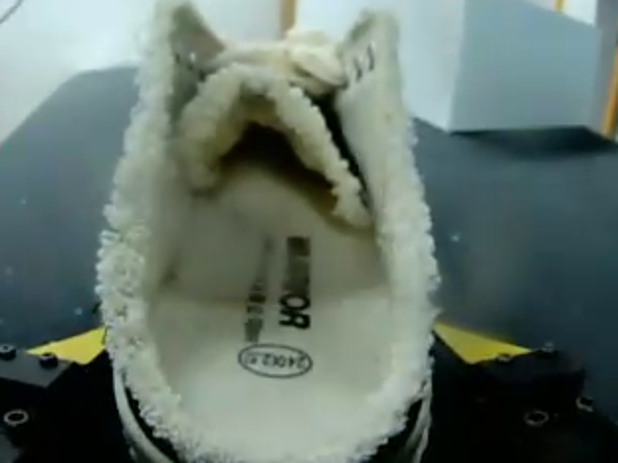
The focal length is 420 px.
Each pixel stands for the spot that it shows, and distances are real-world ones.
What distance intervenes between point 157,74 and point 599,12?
2.252 metres

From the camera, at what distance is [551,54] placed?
386mm

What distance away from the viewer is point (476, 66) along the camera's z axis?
1.143 feet

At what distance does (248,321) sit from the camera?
10.6 centimetres

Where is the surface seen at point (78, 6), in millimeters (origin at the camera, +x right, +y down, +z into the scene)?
(-811, -774, 1158)

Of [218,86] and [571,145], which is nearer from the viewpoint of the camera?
[218,86]

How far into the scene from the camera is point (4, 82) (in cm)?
119.9

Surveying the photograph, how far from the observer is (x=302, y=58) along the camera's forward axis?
18.1 centimetres

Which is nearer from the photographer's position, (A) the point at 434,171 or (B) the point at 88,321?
(B) the point at 88,321

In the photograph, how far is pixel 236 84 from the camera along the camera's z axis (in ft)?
0.393

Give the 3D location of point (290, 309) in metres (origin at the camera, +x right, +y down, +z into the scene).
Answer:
(-0.005, 0.021, 0.113)

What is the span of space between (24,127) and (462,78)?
411 mm

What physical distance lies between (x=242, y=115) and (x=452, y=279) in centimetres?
11.0

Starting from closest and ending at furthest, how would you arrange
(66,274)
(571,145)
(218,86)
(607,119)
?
(218,86)
(66,274)
(571,145)
(607,119)

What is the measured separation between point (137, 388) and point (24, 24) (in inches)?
64.40

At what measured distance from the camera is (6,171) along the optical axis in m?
0.233

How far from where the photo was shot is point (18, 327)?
12.2 cm

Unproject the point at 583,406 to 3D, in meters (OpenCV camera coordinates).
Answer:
(0.058, 0.039, 0.069)

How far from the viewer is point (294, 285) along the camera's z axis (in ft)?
0.402

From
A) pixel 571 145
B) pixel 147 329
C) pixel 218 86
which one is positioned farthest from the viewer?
pixel 571 145

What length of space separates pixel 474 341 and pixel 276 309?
0.053m

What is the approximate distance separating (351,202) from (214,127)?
5.0cm

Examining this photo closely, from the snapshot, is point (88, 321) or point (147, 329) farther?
point (88, 321)
